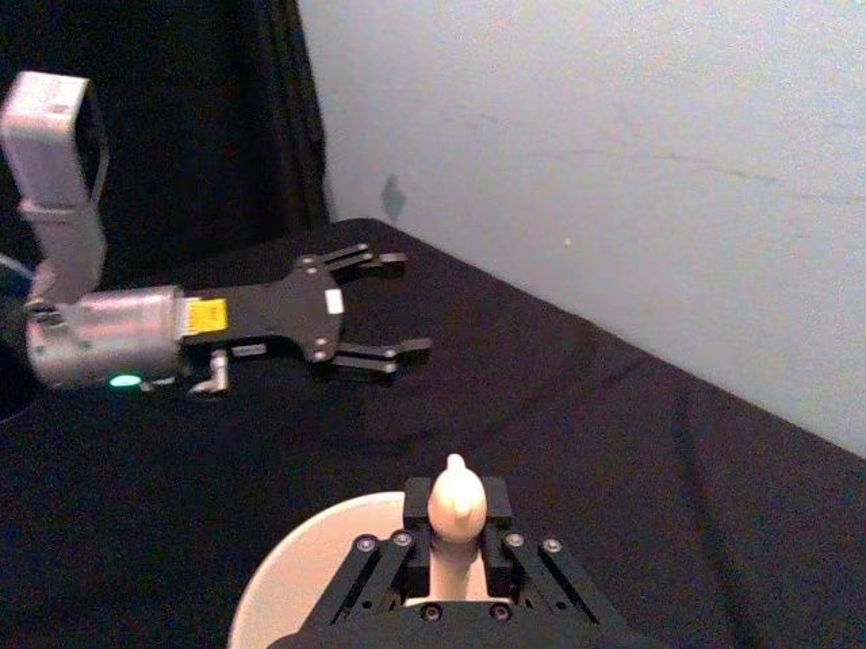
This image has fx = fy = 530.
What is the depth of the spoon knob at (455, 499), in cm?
13.7
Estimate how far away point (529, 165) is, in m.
0.55
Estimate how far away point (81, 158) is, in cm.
21.0
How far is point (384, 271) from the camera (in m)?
0.38
